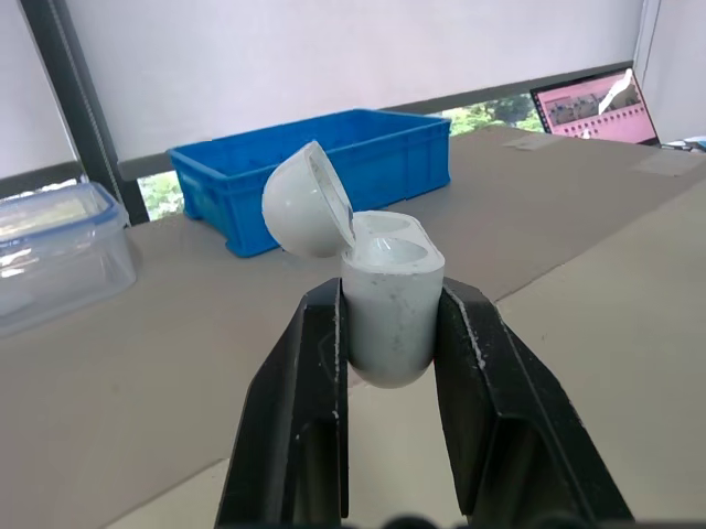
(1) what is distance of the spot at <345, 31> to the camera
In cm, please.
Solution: 77.2 centimeters
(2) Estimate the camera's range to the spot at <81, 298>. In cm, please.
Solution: 36.9 centimeters
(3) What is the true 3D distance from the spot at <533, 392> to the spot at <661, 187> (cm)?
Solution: 51.7 centimeters
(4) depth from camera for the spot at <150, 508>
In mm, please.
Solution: 199 millimeters
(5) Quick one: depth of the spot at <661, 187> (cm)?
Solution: 46.6 centimeters
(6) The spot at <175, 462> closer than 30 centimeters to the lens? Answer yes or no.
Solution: Yes
